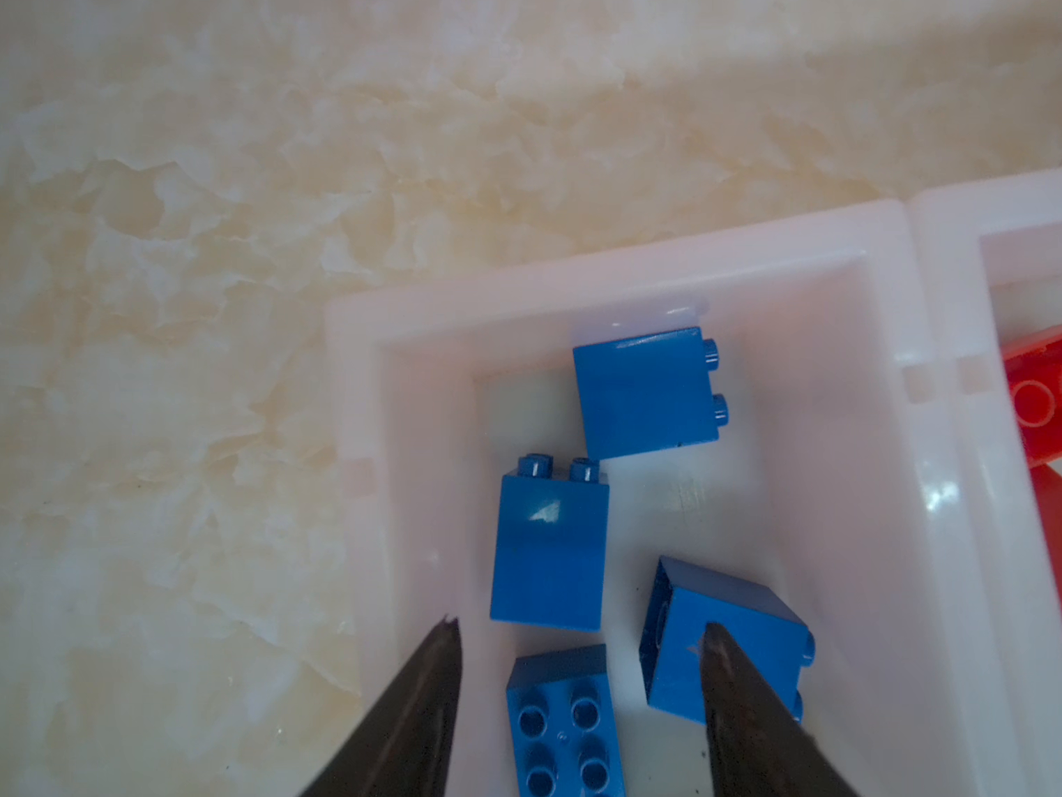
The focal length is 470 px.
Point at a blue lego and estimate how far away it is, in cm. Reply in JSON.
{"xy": [642, 378], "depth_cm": 13.4}
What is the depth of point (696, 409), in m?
0.133
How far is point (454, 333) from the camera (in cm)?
9.8
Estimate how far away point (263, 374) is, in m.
0.175
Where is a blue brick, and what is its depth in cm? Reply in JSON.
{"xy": [554, 512], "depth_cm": 13.4}
